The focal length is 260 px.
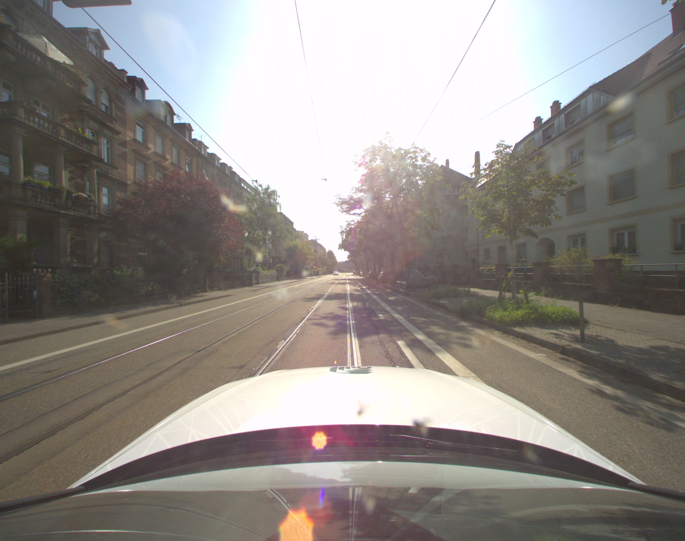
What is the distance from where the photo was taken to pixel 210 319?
8543mm

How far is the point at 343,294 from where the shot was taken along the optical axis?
16.8 meters

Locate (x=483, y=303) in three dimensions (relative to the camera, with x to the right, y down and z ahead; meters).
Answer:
(4.51, 1.13, 8.50)

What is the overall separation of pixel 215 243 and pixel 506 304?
16990 millimetres

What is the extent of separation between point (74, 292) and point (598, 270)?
65.5ft

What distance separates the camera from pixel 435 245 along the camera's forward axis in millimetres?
32676

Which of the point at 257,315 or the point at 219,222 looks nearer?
the point at 257,315

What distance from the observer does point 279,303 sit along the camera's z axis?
12.3 metres

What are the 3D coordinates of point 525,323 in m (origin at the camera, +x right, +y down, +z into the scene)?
(4.52, 1.38, 6.50)

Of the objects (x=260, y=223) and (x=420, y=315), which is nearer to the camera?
(x=420, y=315)

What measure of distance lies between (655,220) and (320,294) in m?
17.9

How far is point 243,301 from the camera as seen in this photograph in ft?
44.6

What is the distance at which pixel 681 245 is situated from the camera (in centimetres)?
1159

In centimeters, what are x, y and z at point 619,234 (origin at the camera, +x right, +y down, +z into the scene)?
(1553, -197, 1464)

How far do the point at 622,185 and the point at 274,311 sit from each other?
19.4 metres

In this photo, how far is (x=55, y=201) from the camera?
43.4ft

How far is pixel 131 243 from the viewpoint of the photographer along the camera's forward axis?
66.4 feet

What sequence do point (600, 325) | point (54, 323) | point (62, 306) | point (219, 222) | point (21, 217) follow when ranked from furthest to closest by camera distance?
point (219, 222) → point (21, 217) → point (62, 306) → point (54, 323) → point (600, 325)

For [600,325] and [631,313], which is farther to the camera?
[631,313]

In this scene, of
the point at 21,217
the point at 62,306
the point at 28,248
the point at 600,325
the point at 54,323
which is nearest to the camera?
the point at 600,325

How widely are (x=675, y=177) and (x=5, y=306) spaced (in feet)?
93.6

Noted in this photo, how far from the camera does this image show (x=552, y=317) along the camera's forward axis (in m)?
6.54

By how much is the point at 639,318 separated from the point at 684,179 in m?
10.4
